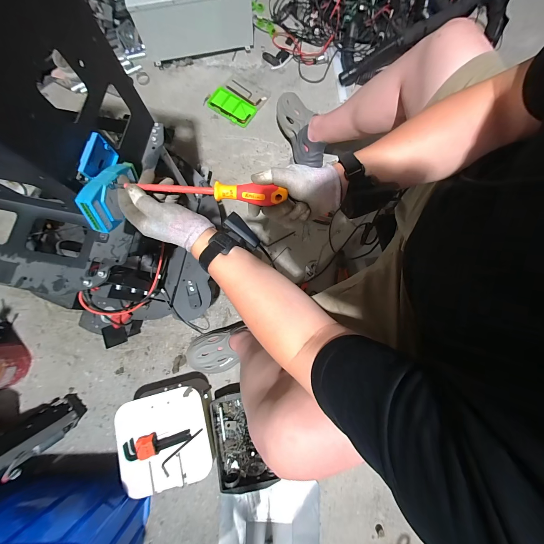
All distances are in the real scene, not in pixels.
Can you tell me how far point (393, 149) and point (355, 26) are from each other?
984mm

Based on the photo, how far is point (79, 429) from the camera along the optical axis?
2.525ft

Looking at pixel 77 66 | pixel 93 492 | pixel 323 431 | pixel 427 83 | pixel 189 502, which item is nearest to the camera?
pixel 323 431

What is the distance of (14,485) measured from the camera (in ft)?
2.220

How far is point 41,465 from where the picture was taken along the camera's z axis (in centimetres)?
74.3

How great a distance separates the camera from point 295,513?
723mm

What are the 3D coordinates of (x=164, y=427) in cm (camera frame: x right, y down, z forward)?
(-29.7, 42.8, 68.3)

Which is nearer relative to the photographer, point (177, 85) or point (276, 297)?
point (276, 297)

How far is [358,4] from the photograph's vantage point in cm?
100.3

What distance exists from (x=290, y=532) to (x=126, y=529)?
45.0 centimetres

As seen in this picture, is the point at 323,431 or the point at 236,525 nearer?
the point at 323,431

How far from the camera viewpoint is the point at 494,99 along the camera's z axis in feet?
0.996

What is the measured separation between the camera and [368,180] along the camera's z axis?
1.159 ft

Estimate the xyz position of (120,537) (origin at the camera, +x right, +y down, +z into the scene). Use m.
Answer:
(-0.382, 0.671, 0.625)

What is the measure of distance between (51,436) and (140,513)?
33.5 centimetres

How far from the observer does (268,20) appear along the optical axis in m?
1.064

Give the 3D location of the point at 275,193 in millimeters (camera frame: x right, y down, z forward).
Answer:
(5, -116, 362)

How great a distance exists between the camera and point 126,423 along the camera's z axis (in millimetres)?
681

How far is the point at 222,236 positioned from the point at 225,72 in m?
1.015

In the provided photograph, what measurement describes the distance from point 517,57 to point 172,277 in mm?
1637

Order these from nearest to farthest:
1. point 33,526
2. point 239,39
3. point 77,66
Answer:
point 77,66, point 33,526, point 239,39

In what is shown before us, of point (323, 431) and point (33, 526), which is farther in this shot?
point (33, 526)

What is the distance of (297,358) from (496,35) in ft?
5.280
